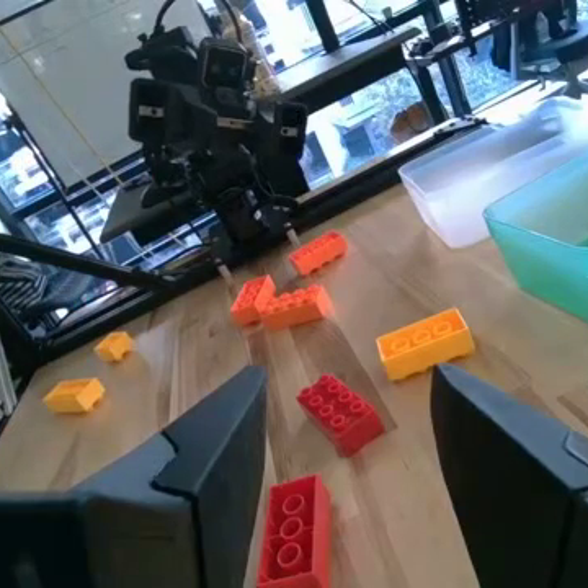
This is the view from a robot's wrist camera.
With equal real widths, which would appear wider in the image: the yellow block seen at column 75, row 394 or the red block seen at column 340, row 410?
the red block
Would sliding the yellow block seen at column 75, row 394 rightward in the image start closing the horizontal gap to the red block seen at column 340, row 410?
yes
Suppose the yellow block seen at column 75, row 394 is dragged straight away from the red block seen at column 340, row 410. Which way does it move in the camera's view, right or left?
left
